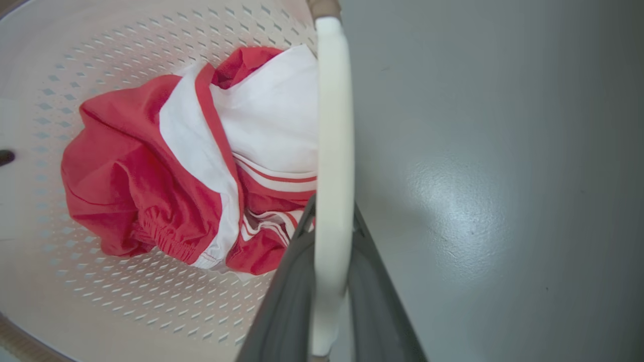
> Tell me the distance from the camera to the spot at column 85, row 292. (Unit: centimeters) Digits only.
19.3
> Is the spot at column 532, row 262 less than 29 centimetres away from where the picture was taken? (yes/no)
yes
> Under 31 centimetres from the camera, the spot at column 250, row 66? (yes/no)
yes
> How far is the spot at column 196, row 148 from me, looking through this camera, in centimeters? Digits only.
17.7
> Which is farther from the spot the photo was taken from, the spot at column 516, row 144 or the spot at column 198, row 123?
spot at column 516, row 144
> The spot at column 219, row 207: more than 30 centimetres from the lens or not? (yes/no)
no
